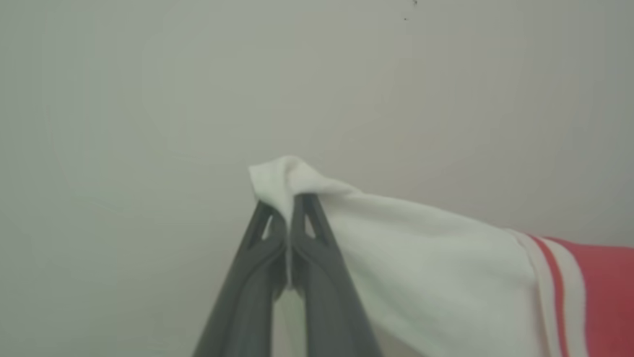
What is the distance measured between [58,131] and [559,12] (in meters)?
0.488

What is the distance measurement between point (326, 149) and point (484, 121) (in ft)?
0.587

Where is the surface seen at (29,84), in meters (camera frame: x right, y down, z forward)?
(-0.233, -0.076, 0.266)

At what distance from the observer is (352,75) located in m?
0.309

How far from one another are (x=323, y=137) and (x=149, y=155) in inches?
6.00

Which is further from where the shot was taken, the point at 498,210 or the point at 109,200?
the point at 498,210

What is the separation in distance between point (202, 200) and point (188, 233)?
0.135 feet

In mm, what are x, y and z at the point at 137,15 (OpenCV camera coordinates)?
(-146, -132, 273)

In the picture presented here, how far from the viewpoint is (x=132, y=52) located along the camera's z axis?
0.903ft

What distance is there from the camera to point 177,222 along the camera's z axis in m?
0.334

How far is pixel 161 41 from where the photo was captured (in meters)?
0.278

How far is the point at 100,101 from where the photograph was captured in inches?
10.98

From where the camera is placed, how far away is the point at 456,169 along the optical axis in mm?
363

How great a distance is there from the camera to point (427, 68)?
1.065ft

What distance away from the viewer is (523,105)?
411 mm

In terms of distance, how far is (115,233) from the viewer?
32.1cm

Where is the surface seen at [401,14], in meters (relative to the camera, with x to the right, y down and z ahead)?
(0.072, -0.143, 0.306)

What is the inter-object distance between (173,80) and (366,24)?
17.0cm

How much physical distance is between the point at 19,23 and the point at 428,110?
35.4 cm

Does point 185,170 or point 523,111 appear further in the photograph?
point 523,111
